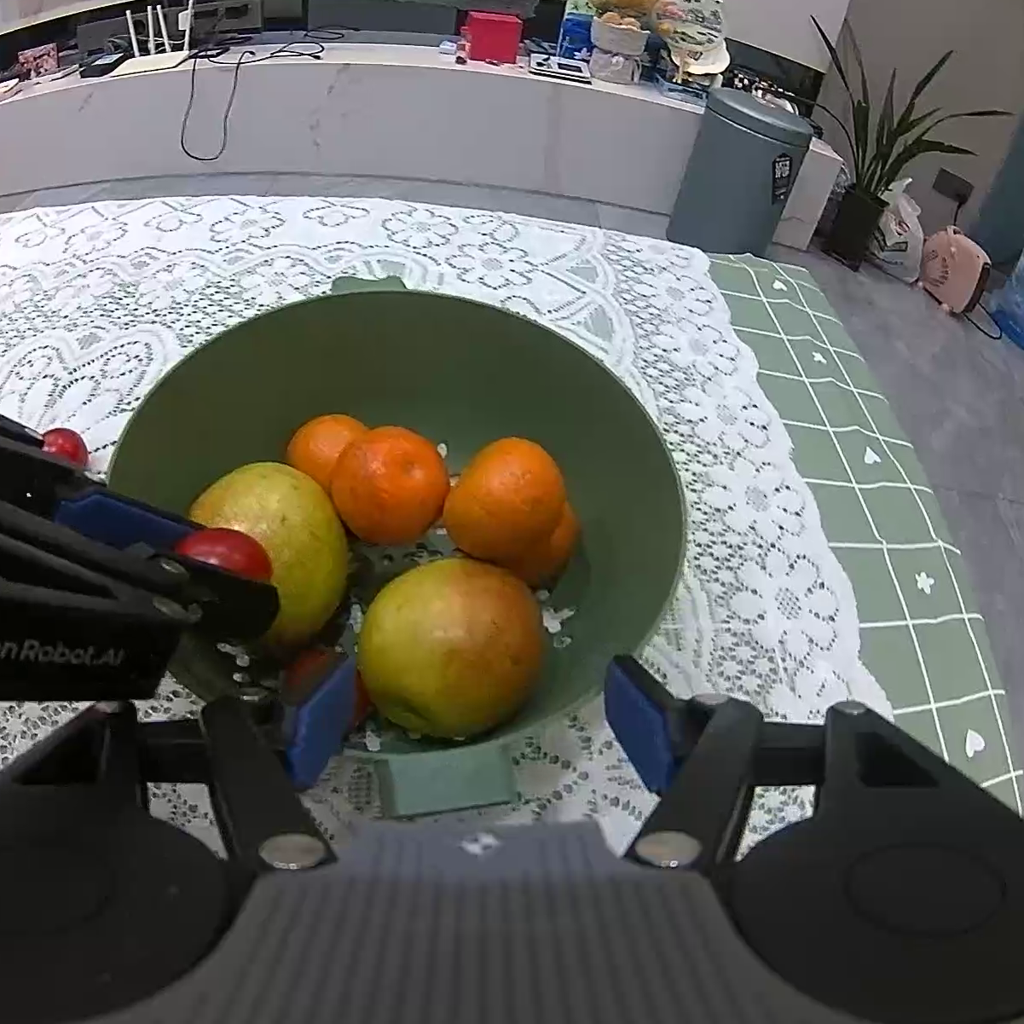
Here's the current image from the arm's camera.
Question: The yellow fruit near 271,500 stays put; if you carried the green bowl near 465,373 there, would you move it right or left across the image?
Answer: Left

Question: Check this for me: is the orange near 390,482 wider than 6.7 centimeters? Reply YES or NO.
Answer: NO

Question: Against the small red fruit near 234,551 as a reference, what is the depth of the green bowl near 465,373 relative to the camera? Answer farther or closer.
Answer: Farther

